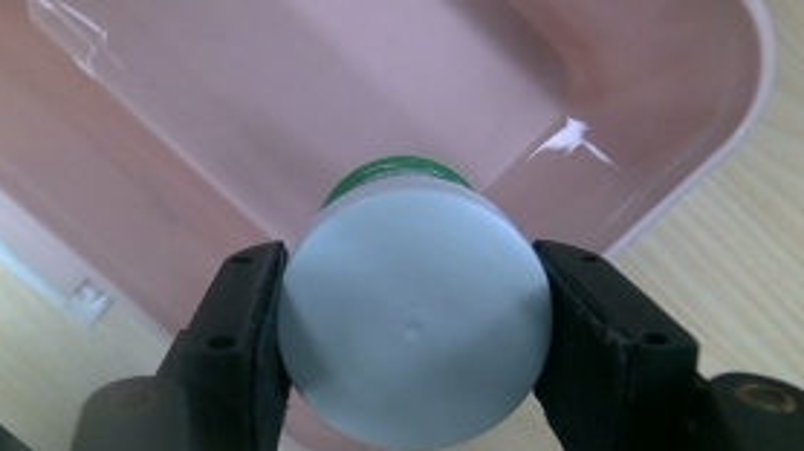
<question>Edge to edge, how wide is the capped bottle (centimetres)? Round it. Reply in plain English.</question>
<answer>The estimated width of the capped bottle is 4 cm.</answer>
